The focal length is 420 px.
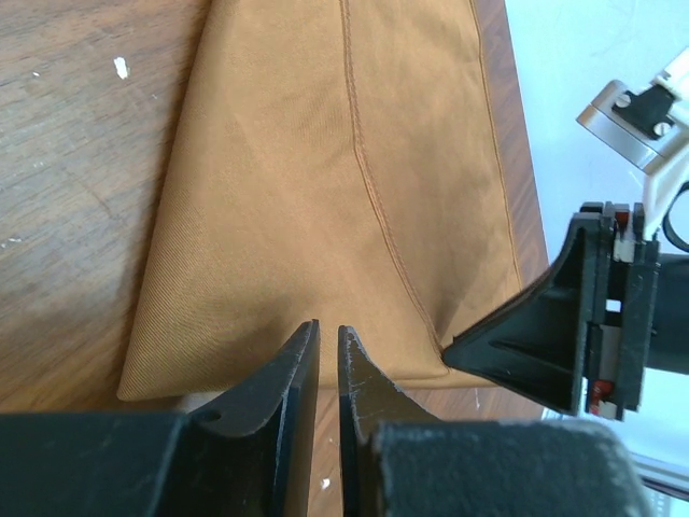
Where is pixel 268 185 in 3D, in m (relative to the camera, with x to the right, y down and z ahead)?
(-0.034, -0.031, 0.171)

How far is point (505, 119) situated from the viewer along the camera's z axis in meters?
0.374

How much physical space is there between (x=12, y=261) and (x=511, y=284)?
0.379 m

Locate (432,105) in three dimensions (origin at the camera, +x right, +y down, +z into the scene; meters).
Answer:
(0.052, -0.101, 0.270)

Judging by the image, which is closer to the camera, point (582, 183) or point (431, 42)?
point (431, 42)

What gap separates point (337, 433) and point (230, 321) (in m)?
0.091

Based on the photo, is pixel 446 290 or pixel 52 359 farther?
pixel 446 290

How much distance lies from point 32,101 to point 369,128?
0.486ft

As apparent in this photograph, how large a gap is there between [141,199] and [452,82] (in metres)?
0.235

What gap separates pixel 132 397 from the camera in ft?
0.422

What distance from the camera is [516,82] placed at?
0.389m

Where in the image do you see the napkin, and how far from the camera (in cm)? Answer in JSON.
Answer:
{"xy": [323, 162], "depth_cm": 19.5}

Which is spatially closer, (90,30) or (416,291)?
(90,30)

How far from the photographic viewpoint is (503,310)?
9.29 inches

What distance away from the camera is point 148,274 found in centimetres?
13.5

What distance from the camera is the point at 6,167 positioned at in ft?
0.350

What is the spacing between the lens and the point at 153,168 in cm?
13.5

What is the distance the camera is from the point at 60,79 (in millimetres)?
115
